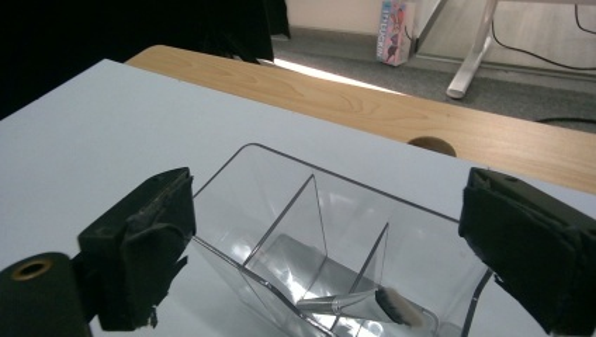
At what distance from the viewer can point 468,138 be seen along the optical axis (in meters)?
0.312

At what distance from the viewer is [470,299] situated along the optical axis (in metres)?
0.116

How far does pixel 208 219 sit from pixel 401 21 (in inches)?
59.34

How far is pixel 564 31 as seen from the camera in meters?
1.511

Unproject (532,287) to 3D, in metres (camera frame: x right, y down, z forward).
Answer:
(0.052, 0.026, 0.067)

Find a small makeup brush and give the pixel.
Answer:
[366, 304]

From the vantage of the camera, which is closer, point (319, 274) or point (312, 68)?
point (319, 274)

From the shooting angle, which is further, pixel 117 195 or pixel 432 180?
pixel 117 195

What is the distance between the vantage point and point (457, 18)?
1.737 m

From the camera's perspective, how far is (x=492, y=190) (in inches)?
3.09

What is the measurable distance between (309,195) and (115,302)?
11.2 cm

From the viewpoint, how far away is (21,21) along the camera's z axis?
0.793 m

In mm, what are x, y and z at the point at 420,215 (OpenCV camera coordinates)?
(54, 21, 133)

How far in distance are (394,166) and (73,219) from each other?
308mm

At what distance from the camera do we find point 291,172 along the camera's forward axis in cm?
16.7

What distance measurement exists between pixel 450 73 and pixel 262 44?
0.898m

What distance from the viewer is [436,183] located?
258mm

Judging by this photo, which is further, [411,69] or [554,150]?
[411,69]
